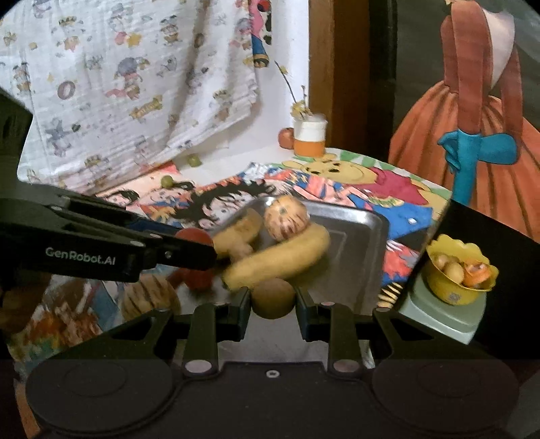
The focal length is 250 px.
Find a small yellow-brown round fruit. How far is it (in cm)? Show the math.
Pixel: (272, 296)
Endpoints: (267, 279), (278, 318)
Apparent size = sqrt((278 - 267)**2 + (318 - 279)**2) = 41 px
True size ~ 2.2 cm
Depth = focal length * true size / apparent size = 250 * 2.2 / 41 = 13.4 cm
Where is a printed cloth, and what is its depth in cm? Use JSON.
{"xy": [122, 86], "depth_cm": 34.2}
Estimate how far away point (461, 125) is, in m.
0.509
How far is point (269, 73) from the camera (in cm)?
58.3
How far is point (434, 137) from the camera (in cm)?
59.2
